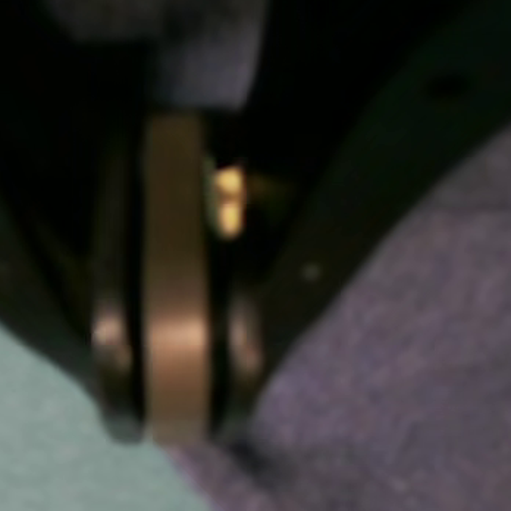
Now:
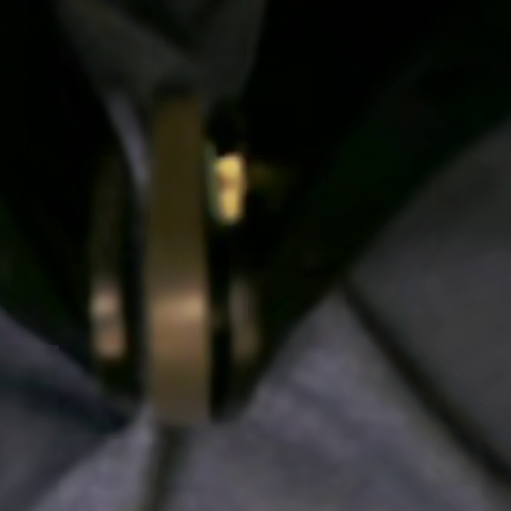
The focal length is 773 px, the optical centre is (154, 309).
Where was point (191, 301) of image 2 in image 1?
moved
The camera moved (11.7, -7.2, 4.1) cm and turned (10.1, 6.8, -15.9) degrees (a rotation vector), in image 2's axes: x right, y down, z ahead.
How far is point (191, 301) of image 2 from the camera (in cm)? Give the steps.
Same point in image 1: it moved, so can't triangulate
Estimated depth ≈ 8.9 cm
